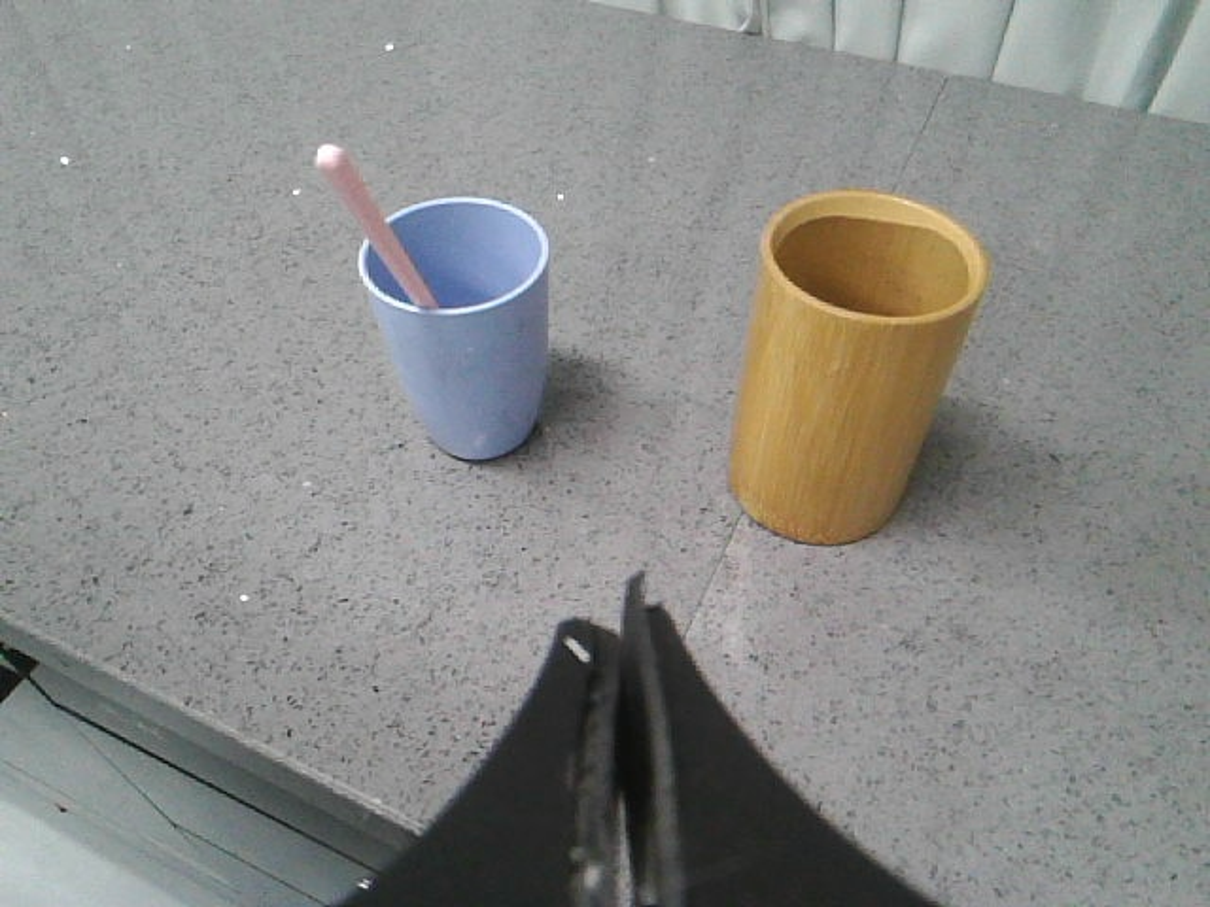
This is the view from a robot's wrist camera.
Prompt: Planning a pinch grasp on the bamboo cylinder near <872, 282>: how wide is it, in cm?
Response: 7.8 centimeters

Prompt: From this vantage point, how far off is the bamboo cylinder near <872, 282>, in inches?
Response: 15.5 inches

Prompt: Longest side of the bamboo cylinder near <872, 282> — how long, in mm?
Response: 149 millimeters

